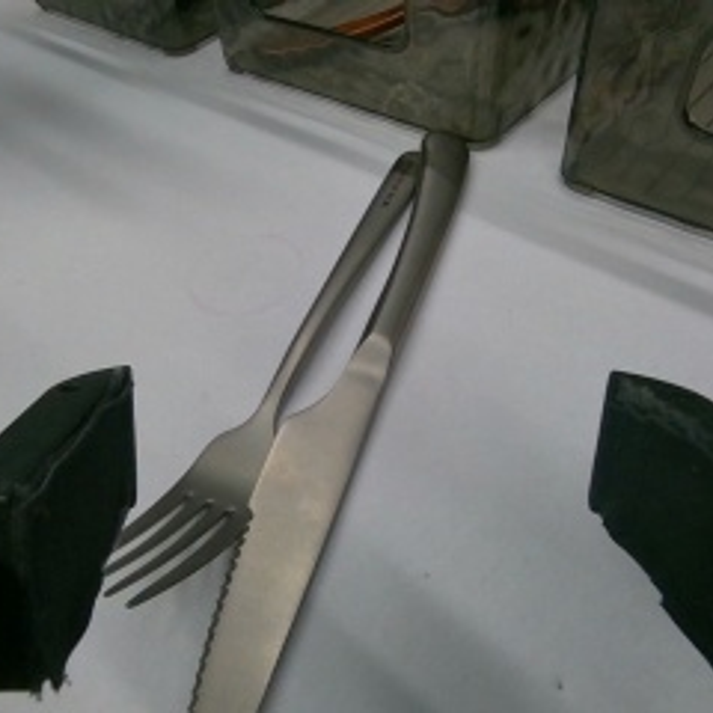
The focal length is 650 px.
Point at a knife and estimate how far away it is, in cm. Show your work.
Location: (316, 453)
Edge pixels: (297, 414), (363, 440)
Size in the image = √((363 − 297)² + (440 − 414)²) = 71 px
True size ≈ 1.9 cm
Depth = focal length × true size ÷ size in the image = 650 × 1.9 ÷ 71 = 17.4 cm
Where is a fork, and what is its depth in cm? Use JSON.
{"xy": [197, 518], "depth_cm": 15.8}
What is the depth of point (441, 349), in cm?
18.2
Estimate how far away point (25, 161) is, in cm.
28.5
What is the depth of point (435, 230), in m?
0.21
